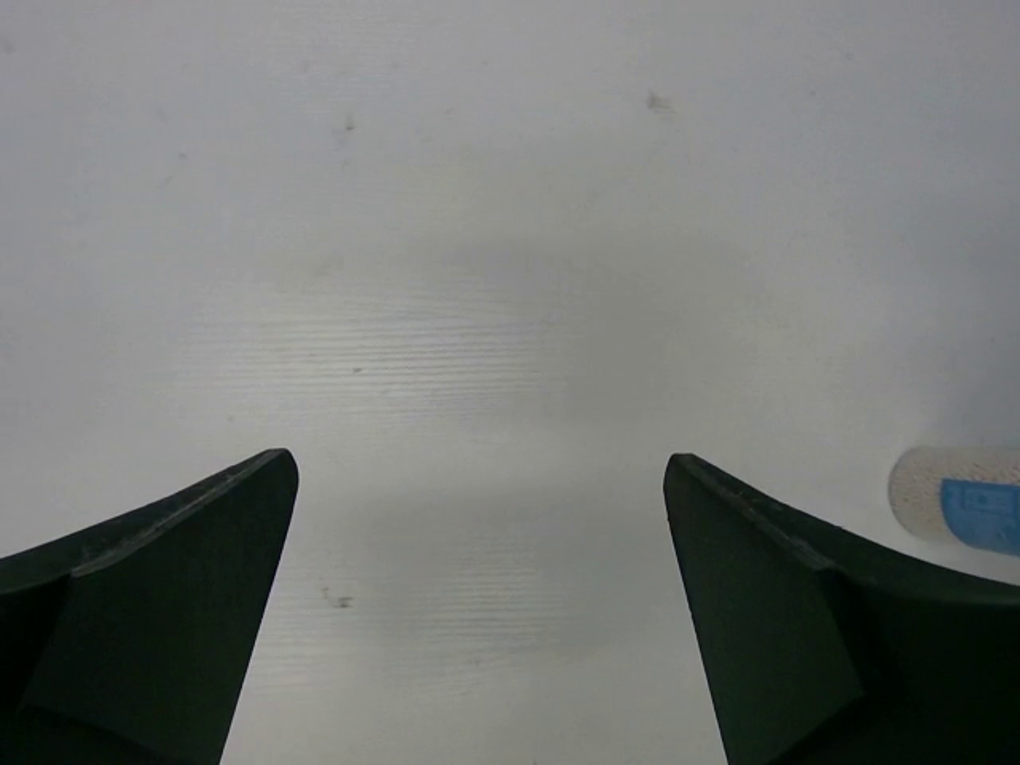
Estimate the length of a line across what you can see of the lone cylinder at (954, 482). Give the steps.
Physical span ~ 5.5 cm
Edge pixels: (954, 448), (954, 541)
Span in the image = 541 - 448 = 93 px
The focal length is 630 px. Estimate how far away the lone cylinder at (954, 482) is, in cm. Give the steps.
Depth = focal length * physical span / span in the image = 630 * 5.5 / 93 = 37.3 cm
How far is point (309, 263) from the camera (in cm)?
35.4
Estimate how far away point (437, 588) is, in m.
0.349
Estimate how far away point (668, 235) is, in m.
0.383
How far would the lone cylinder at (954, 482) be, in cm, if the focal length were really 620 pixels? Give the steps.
Depth = focal length * physical span / span in the image = 620 * 5.5 / 93 = 36.7 cm
